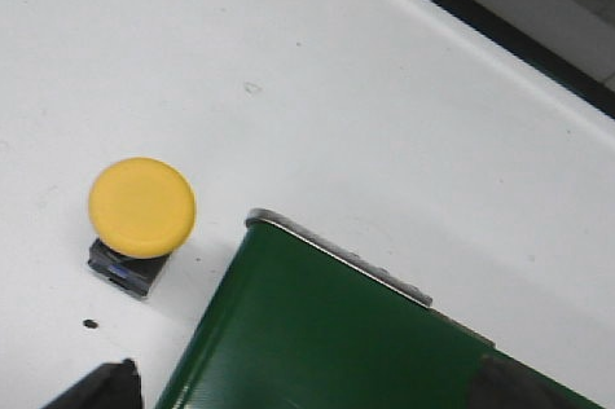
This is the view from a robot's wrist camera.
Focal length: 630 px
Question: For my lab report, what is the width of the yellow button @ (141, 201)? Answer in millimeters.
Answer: 37

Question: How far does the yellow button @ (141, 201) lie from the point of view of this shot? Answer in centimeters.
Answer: 23

